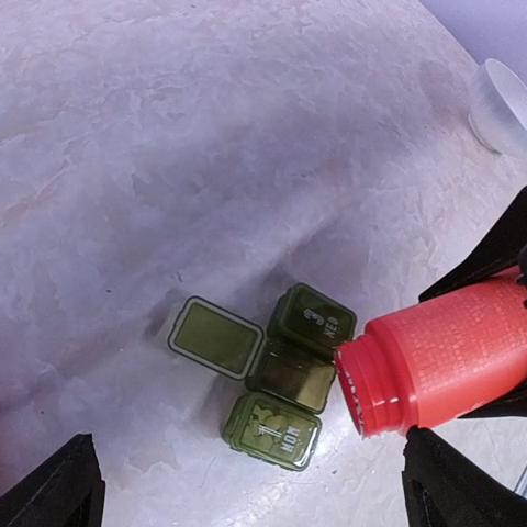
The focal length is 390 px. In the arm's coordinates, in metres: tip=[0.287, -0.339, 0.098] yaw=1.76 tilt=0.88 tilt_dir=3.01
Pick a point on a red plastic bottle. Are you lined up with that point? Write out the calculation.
Red plastic bottle: at (427, 362)
Spot straight below the gripper: (184, 433)
Offset right in the image ≈ 0.066 m
Offset up in the image ≈ 0.024 m
Image right, in the arm's axes = (cos(yaw), sin(yaw)) = (cos(1.76), sin(1.76)) = (-0.188, 0.982)
Image up, in the arm's axes = (-sin(yaw), cos(yaw)) = (-0.982, -0.188)
Move = offset right × image right + offset up × image up = 0.066 × (-0.188, 0.982) + 0.024 × (-0.982, -0.188) = (-0.036, 0.060) m
Goal = tip + move = (0.287, -0.339) + (-0.036, 0.060) = (0.251, -0.279) m
Distance to move = √((-0.036)² + 0.060²) = 0.070 m
Lined up (within 0.02 m)? 0.070 ≥ 0.02, so no
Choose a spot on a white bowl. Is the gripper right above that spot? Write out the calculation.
White bowl: at (507, 121)
Spot straight below the gripper: (184, 433)
Offset right in the image ≈ 0.284 m
Offset up in the image ≈ 0.246 m
Image right, in the arm's axes = (cos(yaw), sin(yaw)) = (cos(1.76), sin(1.76)) = (-0.188, 0.982)
Image up, in the arm's axes = (-sin(yaw), cos(yaw)) = (-0.982, -0.188)
Move = offset right × image right + offset up × image up = 0.284 × (-0.188, 0.982) + 0.246 × (-0.982, -0.188) = (-0.295, 0.233) m
Goal = tip + move = (0.287, -0.339) + (-0.295, 0.233) = (-0.008, -0.106) m
Distance to move = √((-0.295)² + 0.233²) = 0.376 m
Lined up (within 0.02 m)? 0.376 ≥ 0.02, so no
